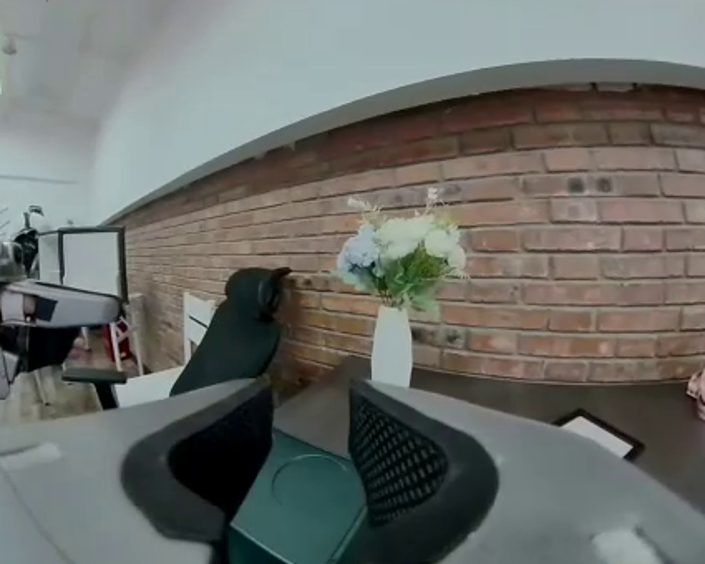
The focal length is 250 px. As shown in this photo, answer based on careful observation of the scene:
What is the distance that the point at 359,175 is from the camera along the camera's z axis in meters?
0.666

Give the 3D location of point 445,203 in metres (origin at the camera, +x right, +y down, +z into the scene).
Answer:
(0.228, -0.185, 0.583)

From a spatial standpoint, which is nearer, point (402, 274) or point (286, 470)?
point (286, 470)

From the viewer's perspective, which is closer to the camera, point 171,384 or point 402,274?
point 402,274

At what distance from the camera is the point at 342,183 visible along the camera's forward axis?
27.27 inches

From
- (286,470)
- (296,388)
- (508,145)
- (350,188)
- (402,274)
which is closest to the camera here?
(286,470)

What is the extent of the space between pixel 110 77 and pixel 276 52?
270.1 cm

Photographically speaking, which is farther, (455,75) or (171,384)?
(171,384)

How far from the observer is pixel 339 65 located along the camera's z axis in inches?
19.67

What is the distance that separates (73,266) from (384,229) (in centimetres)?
165.0

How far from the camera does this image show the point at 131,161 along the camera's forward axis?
3.910 ft

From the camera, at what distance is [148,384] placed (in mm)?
886

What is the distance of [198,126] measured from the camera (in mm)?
784

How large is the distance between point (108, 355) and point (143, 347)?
0.808 metres

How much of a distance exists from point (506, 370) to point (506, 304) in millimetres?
159

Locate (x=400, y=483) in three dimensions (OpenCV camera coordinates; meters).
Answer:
(0.019, 0.071, 0.078)

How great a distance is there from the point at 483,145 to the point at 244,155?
744 mm

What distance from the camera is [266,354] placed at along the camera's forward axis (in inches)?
20.99

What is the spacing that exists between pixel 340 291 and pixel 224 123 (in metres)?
0.715

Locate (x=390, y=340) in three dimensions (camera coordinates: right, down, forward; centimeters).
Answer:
(6.8, 10.3, 44.3)

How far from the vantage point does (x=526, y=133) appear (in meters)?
0.473

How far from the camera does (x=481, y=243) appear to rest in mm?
559

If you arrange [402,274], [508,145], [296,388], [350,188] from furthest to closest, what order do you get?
[296,388]
[350,188]
[508,145]
[402,274]
